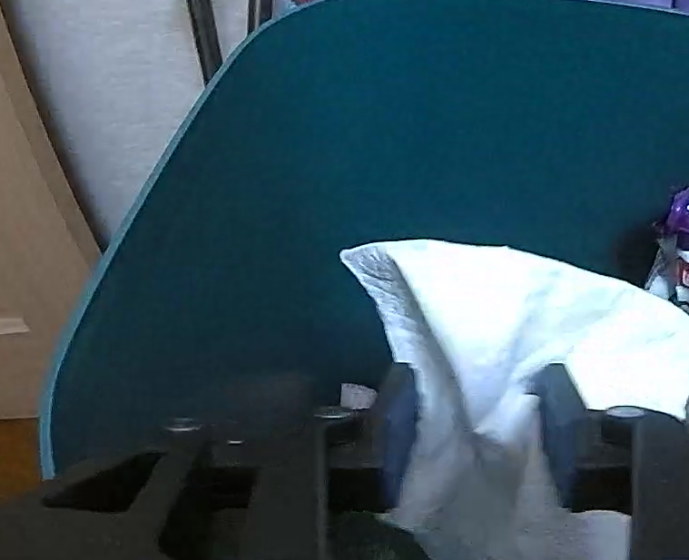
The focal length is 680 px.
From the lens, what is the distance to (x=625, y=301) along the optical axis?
151 millimetres

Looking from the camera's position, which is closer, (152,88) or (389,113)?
(389,113)

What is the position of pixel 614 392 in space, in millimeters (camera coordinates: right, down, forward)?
(59, 26, 142)

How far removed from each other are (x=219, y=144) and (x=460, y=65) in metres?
0.102

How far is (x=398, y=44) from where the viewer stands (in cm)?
24.3

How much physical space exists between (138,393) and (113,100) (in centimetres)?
52.7

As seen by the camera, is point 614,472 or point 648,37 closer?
point 614,472

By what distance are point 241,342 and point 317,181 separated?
0.075 m

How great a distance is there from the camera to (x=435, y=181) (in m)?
0.287

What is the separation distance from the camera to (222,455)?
0.101 m

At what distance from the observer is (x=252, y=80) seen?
21.7cm

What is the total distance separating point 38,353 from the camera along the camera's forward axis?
2.584 feet

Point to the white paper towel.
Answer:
(533, 330)

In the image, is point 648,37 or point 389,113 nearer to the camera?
point 648,37

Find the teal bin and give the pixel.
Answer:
(306, 176)

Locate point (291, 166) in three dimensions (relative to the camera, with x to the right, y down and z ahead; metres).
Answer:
(-0.020, -0.041, 0.250)

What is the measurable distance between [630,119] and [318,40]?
125 mm

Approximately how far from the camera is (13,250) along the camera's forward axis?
0.649 m

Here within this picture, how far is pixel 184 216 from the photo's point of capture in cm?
18.8
